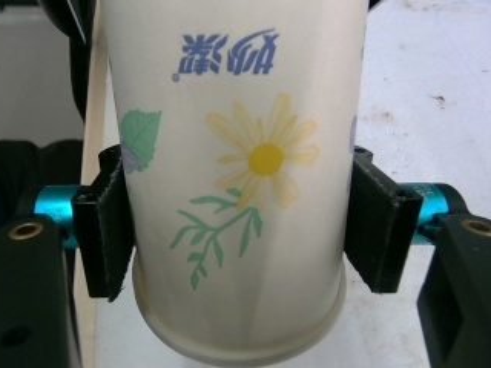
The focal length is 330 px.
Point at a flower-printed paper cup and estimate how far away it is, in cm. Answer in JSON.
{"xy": [235, 71], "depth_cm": 6.4}
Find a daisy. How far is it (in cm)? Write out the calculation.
Pixel: (269, 146)
Edge pixels: (218, 160), (317, 146)
Span in pixels = √((317 − 218)² + (160 − 146)²) = 100 px
Real span ≈ 2.2 cm
Depth = focal length × real span / span in pixels = 330 × 2.2 / 100 = 7.3 cm
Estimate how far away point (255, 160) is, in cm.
7.0
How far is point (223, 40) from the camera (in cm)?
6.2
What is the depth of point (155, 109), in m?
0.069
